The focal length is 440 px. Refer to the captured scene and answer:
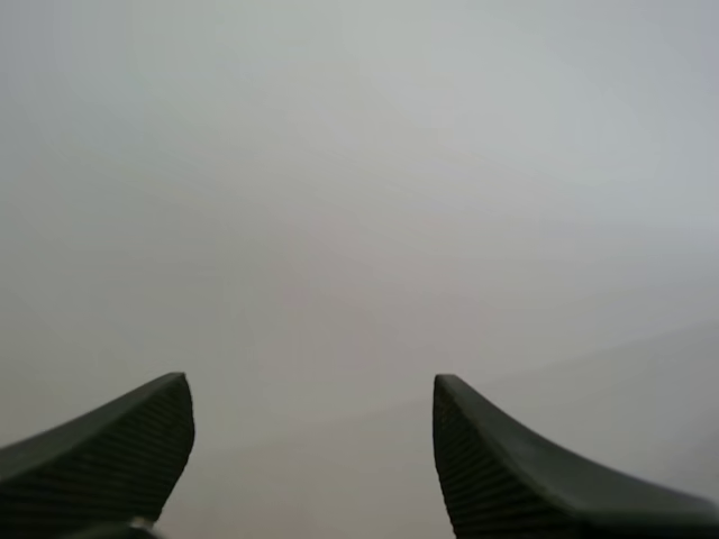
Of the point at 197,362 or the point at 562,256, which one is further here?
the point at 197,362

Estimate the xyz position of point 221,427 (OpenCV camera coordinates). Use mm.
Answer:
(-134, 147, 415)

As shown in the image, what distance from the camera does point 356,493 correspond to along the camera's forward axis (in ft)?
1.405

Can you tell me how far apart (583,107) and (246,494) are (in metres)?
0.458

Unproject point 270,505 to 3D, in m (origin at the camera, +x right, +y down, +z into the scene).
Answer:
(-0.093, 0.235, 0.438)

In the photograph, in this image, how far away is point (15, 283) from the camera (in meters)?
0.380

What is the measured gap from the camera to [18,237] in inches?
14.51

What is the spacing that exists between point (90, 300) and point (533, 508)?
0.417 meters

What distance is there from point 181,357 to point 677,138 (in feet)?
1.444

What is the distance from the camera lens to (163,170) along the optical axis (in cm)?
34.8

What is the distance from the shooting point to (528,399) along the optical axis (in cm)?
38.6

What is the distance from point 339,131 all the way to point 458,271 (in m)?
0.145

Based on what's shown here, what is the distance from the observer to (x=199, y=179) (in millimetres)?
349

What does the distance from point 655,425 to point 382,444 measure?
0.809 feet

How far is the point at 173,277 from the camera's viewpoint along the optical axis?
0.374 m

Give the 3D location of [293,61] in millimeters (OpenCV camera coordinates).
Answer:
(-50, -156, 318)

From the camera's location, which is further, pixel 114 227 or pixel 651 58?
pixel 114 227

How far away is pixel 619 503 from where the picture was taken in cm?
5.3

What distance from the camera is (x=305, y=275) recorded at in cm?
36.7

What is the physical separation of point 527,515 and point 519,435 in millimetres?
18

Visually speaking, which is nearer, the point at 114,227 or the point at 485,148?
the point at 485,148
